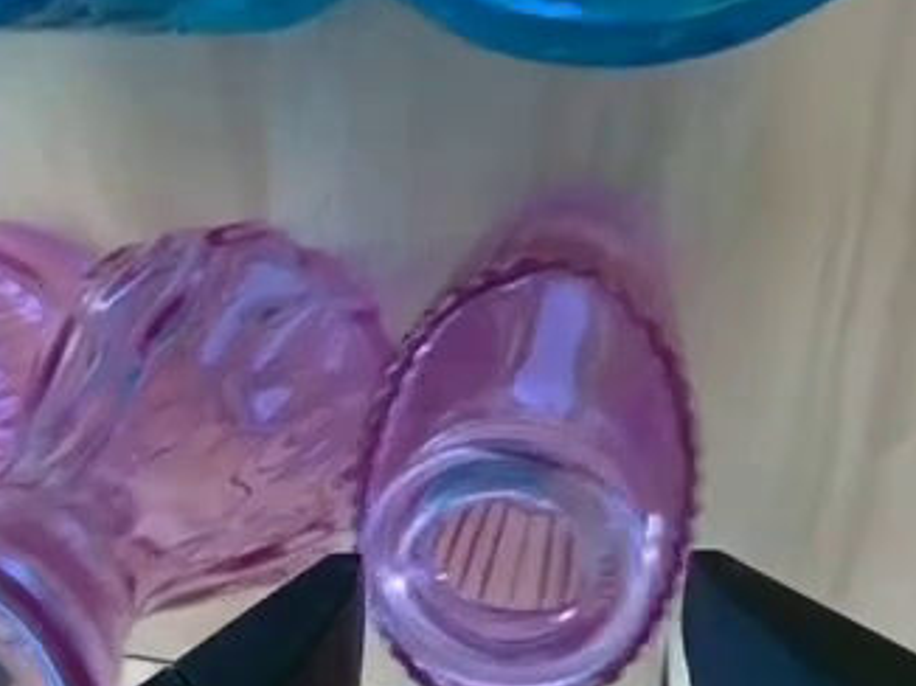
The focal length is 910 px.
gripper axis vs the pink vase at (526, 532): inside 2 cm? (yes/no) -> yes
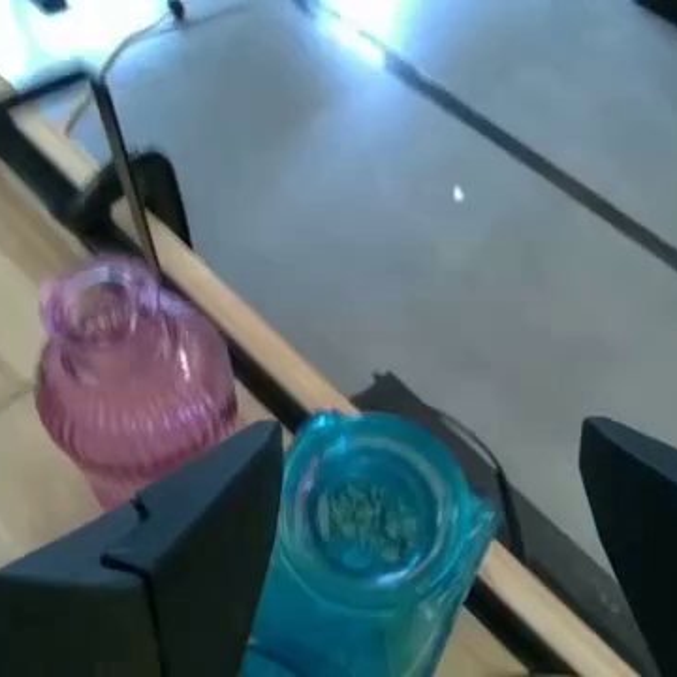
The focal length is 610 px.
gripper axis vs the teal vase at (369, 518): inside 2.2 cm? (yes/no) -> no
